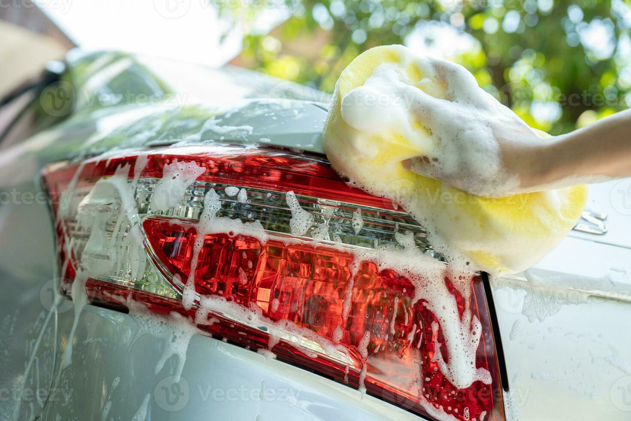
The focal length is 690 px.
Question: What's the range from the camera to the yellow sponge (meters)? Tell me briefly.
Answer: 0.530 metres.

